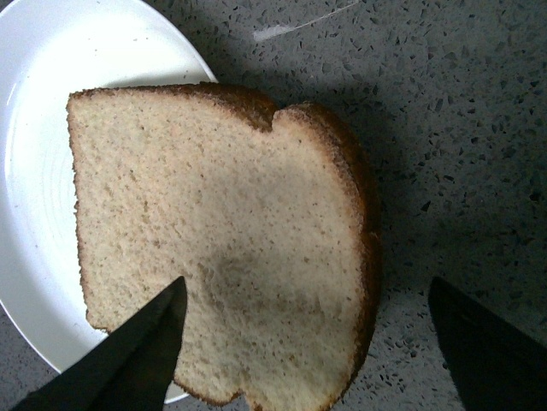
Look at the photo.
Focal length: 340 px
I can touch the plate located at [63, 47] with my fingertips by moving 104 mm to the left, 57 mm up and 93 mm forward.
From the end effector fingertips to the bread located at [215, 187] it is 39 mm.
